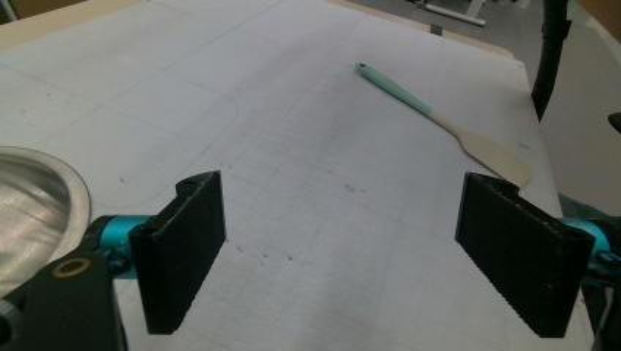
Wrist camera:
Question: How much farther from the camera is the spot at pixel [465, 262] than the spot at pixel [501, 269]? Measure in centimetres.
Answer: about 13.0 centimetres

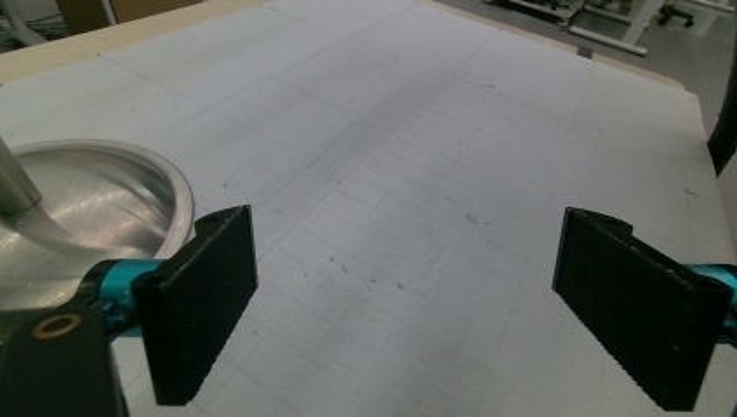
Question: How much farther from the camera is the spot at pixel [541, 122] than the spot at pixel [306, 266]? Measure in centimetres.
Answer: about 14.6 centimetres

